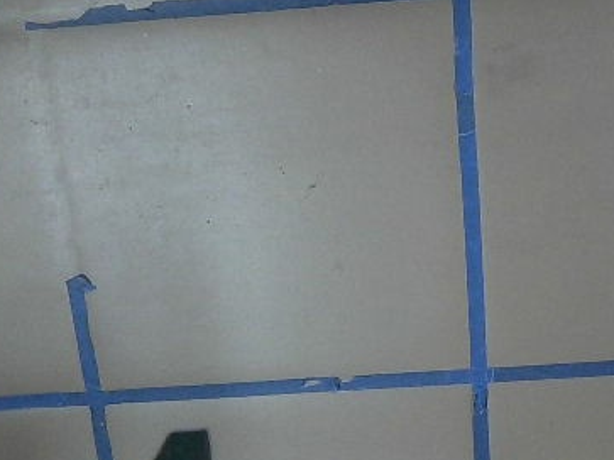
**Question:** What distance is there between the point at x=589, y=428 and the point at x=432, y=200?
A. 183 millimetres
B. 571 millimetres
C. 391 millimetres
D. 267 millimetres
**Answer:** A. 183 millimetres

**Question:** Could you estimate how far the point at x=589, y=428 is from the camera?
A. 499 millimetres
B. 852 millimetres
C. 1455 millimetres
D. 292 millimetres
**Answer:** A. 499 millimetres

**Question:** What is the Euclidean distance between the point at x=31, y=252 and the point at x=513, y=305?
A. 192 millimetres
B. 300 millimetres
**Answer:** B. 300 millimetres

**Question:** Along the viewing direction, how far away is the point at x=31, y=252?
A. 508 millimetres
B. 267 millimetres
C. 968 millimetres
D. 1842 millimetres
**Answer:** A. 508 millimetres

**Question:** What's the range from the camera to the point at x=22, y=313?
A. 522 millimetres
B. 3007 millimetres
C. 936 millimetres
D. 1677 millimetres
**Answer:** A. 522 millimetres

